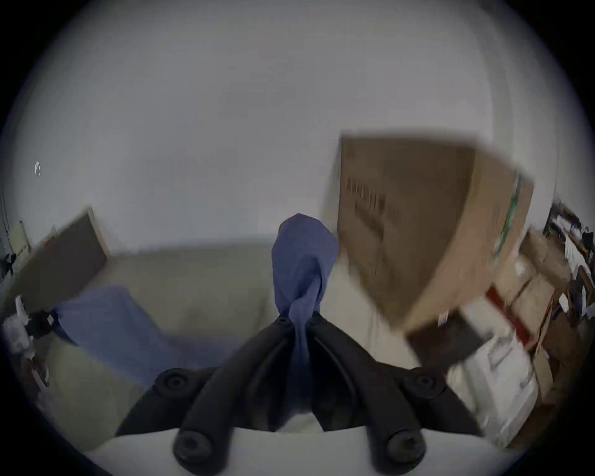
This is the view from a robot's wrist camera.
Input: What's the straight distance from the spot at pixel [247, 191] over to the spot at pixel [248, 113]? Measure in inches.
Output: 13.2 inches or so.
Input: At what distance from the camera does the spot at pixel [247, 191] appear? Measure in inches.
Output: 29.2 inches from the camera.
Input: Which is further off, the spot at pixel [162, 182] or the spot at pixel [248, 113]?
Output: Probably the spot at pixel [162, 182].
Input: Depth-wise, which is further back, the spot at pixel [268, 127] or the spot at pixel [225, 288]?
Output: The spot at pixel [268, 127], it's more distant.
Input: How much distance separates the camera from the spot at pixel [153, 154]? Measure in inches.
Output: Maybe 22.5 inches.
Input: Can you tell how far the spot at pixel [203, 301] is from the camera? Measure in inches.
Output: 17.5 inches from the camera.
